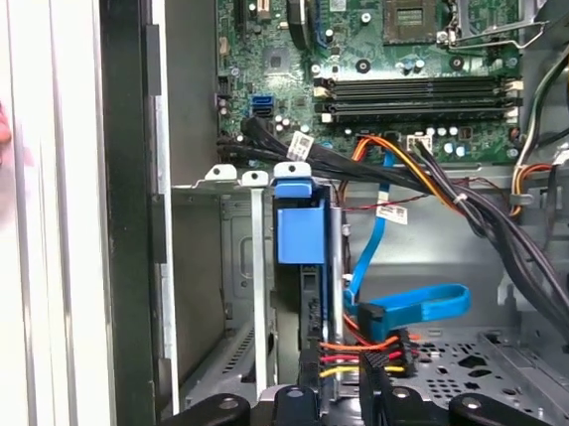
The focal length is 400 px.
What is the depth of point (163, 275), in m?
0.182
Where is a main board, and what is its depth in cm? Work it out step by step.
Pixel: (343, 66)
Endpoints: (218, 68), (519, 68)
Size in the image = 519 - 218 = 301 px
Actual size ≈ 24.5 cm
Depth = focal length × actual size / size in the image = 400 × 24.5 / 301 = 32.6 cm
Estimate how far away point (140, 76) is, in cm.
17.2
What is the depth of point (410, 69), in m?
0.315
